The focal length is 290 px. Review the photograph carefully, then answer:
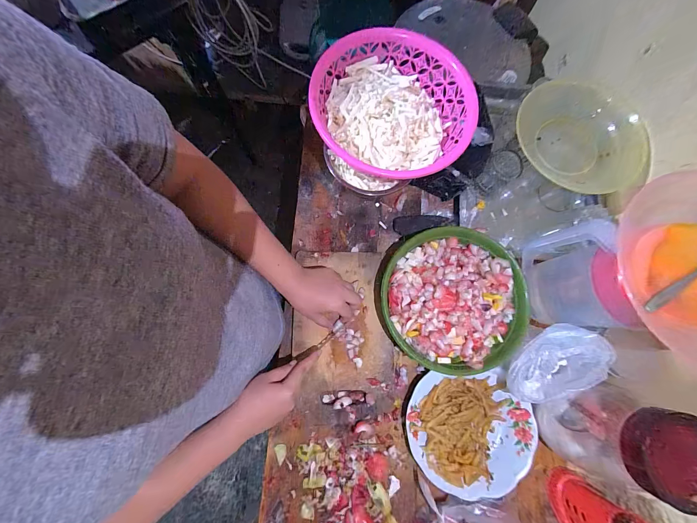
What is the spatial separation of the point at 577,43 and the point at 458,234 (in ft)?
2.862

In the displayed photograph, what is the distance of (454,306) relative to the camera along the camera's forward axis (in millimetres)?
457

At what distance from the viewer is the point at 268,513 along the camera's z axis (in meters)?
0.480

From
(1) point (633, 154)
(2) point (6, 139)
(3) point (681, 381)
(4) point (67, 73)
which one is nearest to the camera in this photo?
(2) point (6, 139)

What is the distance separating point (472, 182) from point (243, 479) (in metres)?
1.313

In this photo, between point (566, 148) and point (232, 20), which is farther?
point (232, 20)

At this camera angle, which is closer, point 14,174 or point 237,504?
point 14,174

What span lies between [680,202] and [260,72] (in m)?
1.395

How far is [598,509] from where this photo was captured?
45.3cm

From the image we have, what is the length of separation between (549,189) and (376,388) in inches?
21.01

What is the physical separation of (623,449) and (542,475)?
19.4 cm

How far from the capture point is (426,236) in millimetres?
511

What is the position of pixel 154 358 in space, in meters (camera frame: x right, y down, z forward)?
(-0.140, 0.070, 0.212)

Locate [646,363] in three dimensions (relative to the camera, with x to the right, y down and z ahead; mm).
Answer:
(457, 155, 448)

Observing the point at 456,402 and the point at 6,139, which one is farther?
the point at 456,402

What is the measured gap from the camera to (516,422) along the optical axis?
505mm

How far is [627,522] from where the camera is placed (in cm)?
41.7

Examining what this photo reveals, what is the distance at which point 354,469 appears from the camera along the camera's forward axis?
0.488m

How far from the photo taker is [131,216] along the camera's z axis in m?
0.198

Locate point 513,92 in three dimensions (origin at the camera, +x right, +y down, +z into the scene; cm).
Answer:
(37.5, -38.3, 66.4)

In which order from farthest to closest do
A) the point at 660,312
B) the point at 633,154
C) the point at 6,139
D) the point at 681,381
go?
the point at 633,154 > the point at 681,381 > the point at 660,312 > the point at 6,139

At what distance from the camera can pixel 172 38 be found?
1090mm

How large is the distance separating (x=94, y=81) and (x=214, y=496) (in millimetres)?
1426
